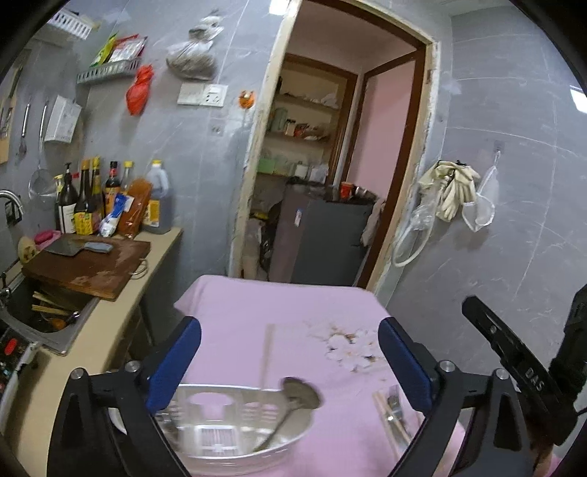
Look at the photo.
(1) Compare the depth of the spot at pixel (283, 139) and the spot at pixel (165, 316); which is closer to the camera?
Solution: The spot at pixel (165, 316)
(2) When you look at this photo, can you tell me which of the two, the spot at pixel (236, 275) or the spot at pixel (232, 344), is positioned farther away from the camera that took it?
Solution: The spot at pixel (236, 275)
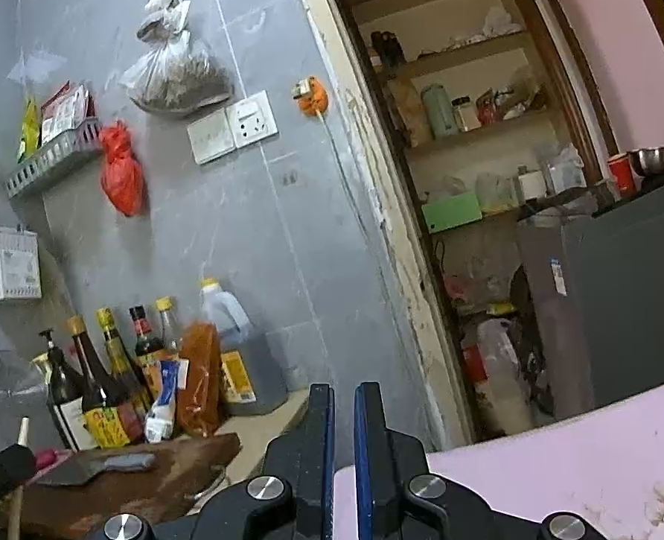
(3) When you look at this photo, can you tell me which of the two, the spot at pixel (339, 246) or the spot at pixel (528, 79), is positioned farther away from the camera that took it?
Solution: The spot at pixel (528, 79)
